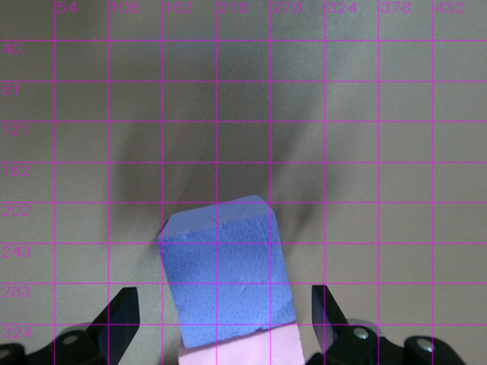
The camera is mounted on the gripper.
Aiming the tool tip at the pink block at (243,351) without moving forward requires 1.0 cm right and 2.1 cm down.
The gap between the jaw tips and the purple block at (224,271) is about 2.9 cm.
